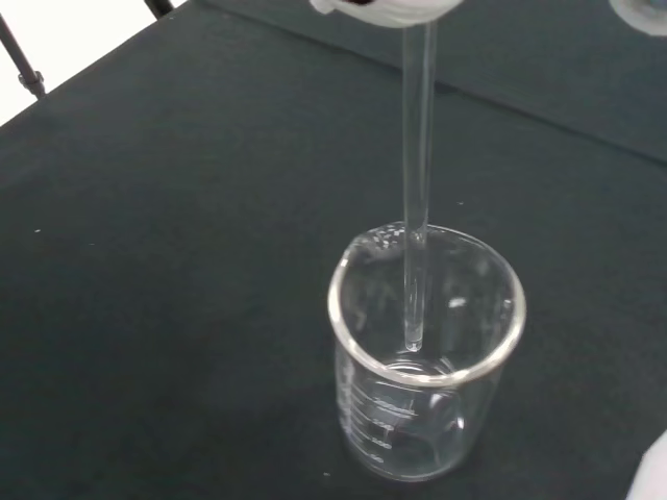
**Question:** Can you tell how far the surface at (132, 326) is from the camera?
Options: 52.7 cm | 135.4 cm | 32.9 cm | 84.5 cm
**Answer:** 32.9 cm

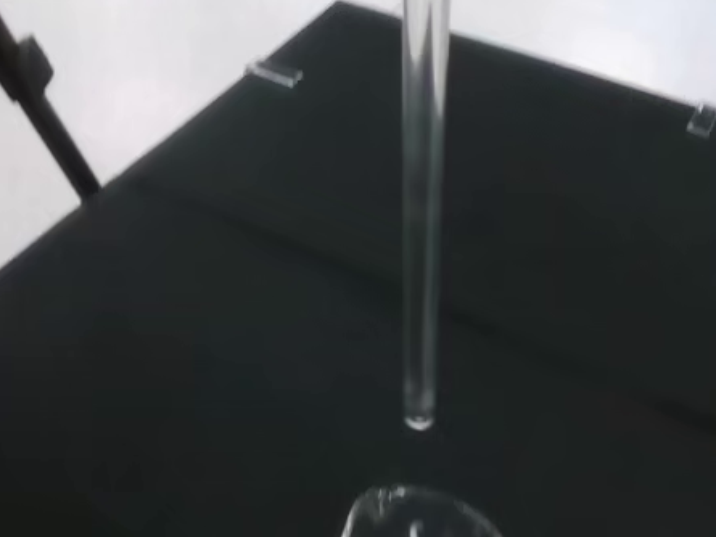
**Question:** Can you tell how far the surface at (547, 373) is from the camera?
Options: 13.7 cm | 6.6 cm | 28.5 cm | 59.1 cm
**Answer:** 59.1 cm

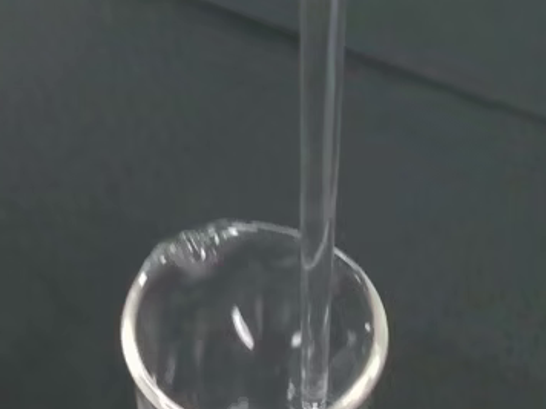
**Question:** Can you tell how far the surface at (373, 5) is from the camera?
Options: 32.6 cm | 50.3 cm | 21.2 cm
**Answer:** 50.3 cm

